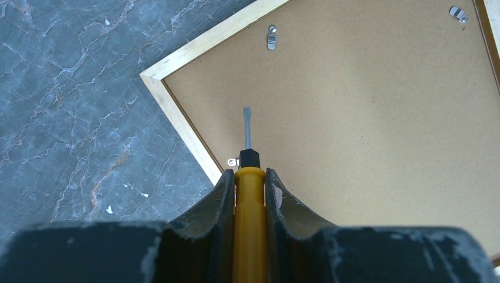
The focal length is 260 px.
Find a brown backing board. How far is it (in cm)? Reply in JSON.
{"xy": [370, 92], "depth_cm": 26.9}
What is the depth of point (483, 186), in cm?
30.8
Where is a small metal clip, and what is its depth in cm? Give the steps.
Position in the image: (271, 35)
Endpoints: (271, 49), (273, 25)
Apparent size = sqrt((273 - 271)^2 + (49 - 25)^2) = 24 px
Real size ≈ 2.3 cm
Distance from the camera = focal length * real size / apparent size = 260 * 2.3 / 24 = 24.9 cm
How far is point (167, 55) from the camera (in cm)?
25.8
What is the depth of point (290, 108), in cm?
27.0
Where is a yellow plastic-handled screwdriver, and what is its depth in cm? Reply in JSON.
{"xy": [250, 240], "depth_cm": 10.0}
